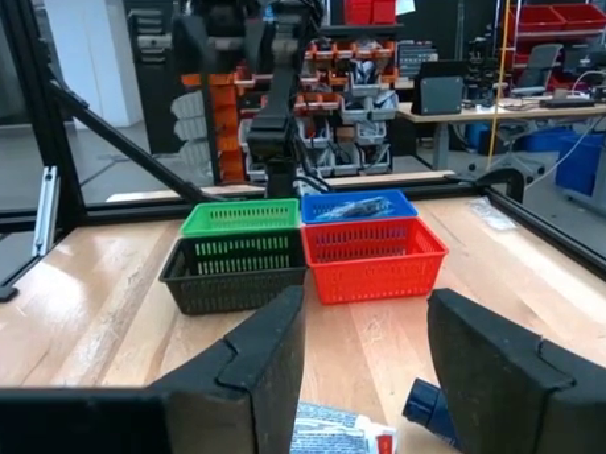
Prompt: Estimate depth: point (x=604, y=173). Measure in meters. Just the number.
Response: 2.71

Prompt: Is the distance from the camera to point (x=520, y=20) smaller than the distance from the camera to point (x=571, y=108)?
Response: No

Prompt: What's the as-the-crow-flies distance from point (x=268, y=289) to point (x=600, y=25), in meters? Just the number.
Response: 4.67

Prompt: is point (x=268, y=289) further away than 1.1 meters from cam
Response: No

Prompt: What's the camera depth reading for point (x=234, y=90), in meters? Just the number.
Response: 2.49

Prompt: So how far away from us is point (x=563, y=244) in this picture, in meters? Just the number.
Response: 0.55

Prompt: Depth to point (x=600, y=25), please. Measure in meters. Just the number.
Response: 3.73

